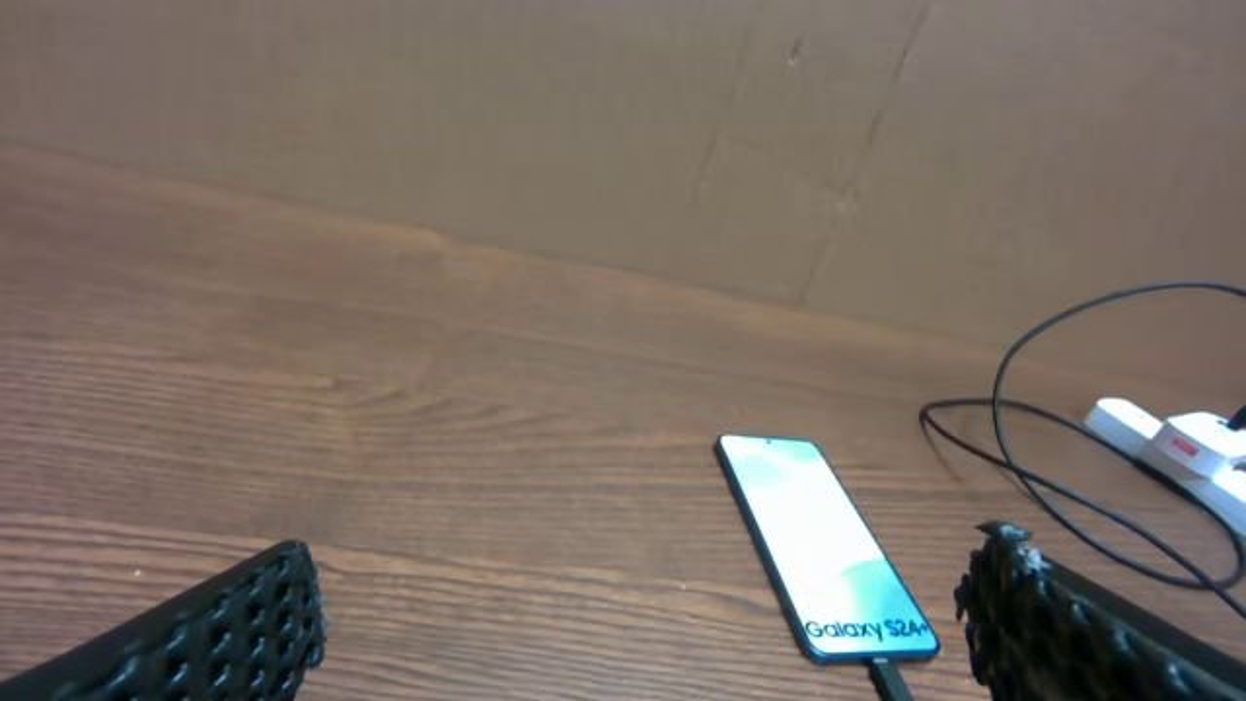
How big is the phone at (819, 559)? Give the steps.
Real size ≈ 15.1 cm
Edge pixels: (746, 437), (878, 656)
Size in the image = √((878 - 746)² + (656 - 437)²) = 256 px
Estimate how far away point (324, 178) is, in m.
0.557
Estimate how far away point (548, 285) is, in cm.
55.6
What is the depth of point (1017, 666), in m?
0.083
